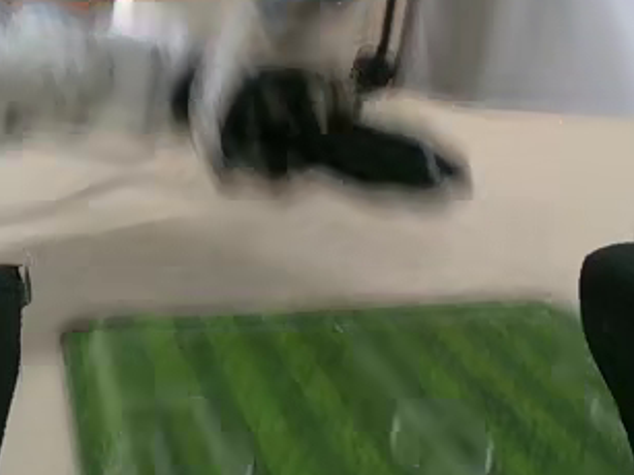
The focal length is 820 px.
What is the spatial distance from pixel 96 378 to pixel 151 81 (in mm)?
163

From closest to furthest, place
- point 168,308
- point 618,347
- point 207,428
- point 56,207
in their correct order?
point 618,347
point 207,428
point 168,308
point 56,207

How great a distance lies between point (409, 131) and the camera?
365 mm

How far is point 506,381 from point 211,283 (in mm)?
137

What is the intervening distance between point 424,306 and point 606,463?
0.387ft

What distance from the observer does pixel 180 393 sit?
287 millimetres

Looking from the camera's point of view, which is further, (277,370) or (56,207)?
(56,207)

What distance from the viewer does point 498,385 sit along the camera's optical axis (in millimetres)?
325

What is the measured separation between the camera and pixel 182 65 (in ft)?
1.291

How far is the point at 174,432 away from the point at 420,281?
18.1 centimetres

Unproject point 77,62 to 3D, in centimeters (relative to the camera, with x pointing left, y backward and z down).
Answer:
(11.2, -37.4, -8.2)

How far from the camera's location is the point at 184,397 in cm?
28.4

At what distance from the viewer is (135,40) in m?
0.389

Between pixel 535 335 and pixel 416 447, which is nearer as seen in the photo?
pixel 416 447

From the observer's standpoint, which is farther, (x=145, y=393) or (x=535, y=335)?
(x=535, y=335)

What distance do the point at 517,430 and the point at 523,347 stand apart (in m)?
0.067

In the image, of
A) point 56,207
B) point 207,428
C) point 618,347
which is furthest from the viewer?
point 56,207

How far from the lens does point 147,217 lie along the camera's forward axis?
44.2cm

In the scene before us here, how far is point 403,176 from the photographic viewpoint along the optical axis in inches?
14.09

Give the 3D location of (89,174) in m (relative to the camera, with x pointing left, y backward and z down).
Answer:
(0.141, -0.497, -0.039)

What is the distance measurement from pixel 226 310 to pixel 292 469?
109 millimetres

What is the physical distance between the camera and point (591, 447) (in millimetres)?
293

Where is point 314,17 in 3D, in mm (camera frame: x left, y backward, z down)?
(1, -362, -98)
